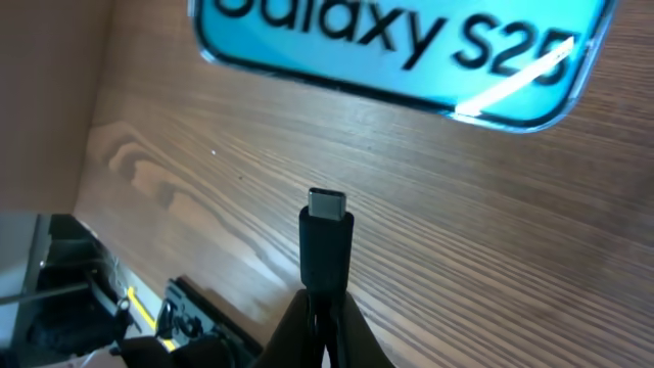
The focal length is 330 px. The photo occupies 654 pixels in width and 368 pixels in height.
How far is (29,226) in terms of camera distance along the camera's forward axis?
8.153ft

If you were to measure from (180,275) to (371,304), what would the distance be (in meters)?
0.325

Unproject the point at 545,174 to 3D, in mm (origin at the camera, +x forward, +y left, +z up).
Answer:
(262, -176, 7)

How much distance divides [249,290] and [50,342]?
2.757 m

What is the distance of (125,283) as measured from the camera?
2.543m

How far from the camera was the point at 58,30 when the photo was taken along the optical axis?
0.654m

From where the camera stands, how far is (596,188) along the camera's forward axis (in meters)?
0.245

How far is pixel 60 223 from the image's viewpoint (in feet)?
8.653

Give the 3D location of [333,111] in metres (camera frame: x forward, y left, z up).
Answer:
(0.370, -0.011, 0.079)

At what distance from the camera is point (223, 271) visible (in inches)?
18.20

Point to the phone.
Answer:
(409, 46)

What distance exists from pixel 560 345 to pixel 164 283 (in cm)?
52.4

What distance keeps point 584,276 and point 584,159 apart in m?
0.088

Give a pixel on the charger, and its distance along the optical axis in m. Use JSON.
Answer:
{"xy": [327, 230], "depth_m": 0.081}

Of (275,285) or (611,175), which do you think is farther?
(275,285)

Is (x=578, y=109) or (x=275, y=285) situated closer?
(x=578, y=109)

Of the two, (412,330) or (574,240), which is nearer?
(574,240)

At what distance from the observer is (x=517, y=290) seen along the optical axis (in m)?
0.269

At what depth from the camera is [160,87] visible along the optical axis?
1.849 ft
